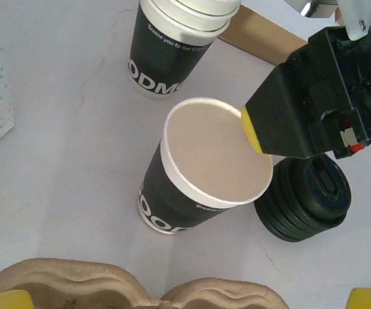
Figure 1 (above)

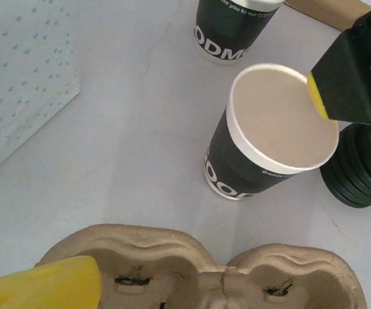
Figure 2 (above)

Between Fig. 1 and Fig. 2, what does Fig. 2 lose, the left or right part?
right
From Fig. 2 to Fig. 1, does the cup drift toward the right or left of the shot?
left
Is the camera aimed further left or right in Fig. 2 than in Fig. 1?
left
